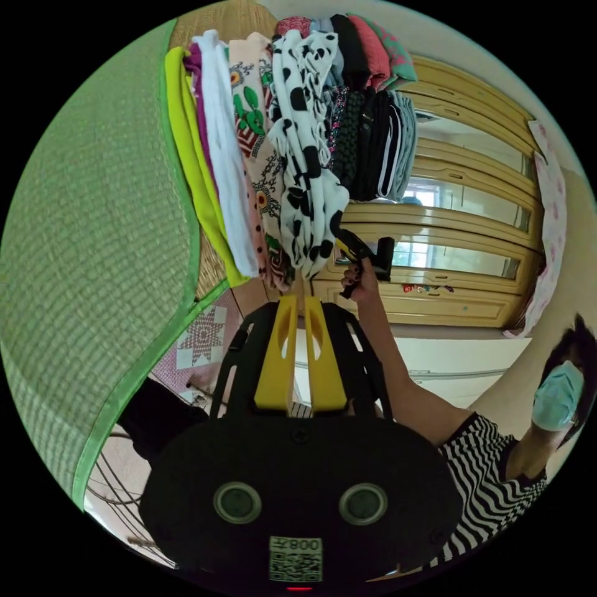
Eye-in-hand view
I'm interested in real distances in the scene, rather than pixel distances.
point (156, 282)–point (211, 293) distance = 5.9 cm
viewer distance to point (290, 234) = 15.1 cm
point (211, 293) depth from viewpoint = 15.9 cm
